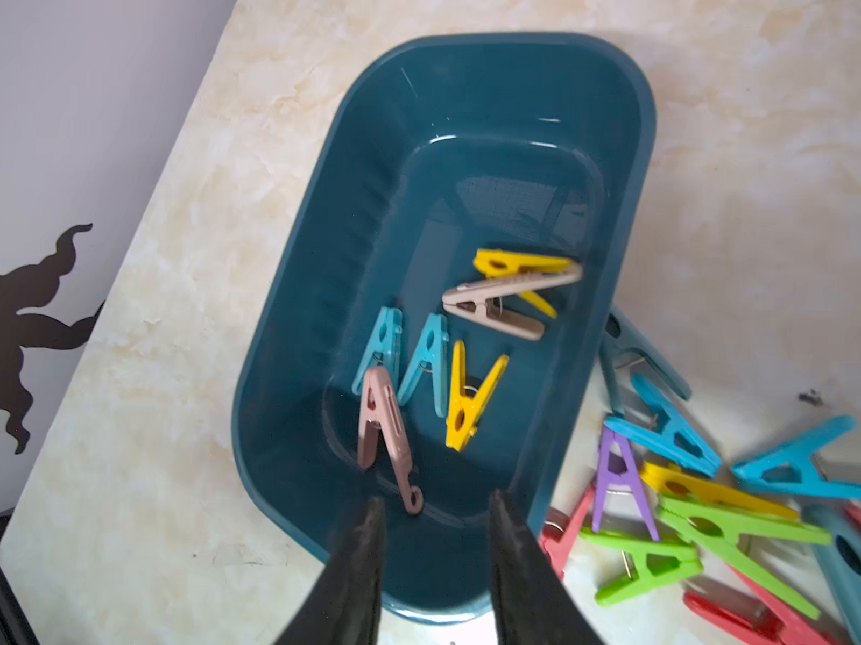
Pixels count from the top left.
Along the gripper's forward direction, how far do the fingertips have left to the yellow clothespin at <465, 408>? Use a full sentence.
To be level with the yellow clothespin at <465, 408>, the gripper must still advance 9.4 cm.
What left-right shift would put the TCP in line with the yellow clothespin at <465, 408>? Use a full sentence.
The lateral move that lines the hand up with the yellow clothespin at <465, 408> is 1.3 cm right.
